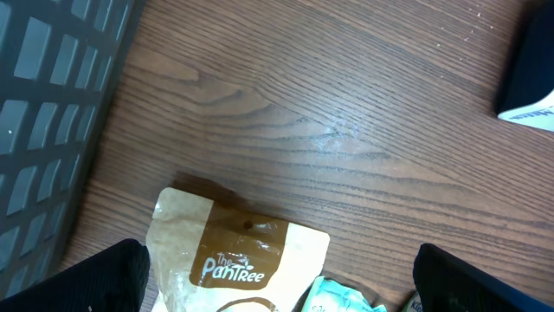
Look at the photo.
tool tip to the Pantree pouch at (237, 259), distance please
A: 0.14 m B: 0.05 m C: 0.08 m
A: 0.14 m
